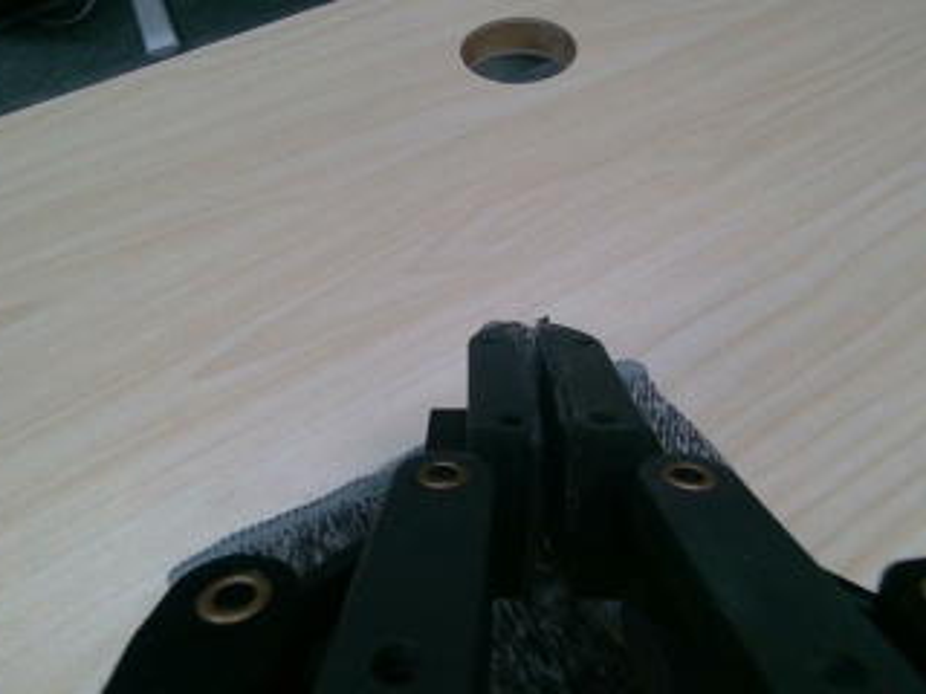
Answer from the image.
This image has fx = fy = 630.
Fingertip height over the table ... 5.9 cm
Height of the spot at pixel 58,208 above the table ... 0.0 cm
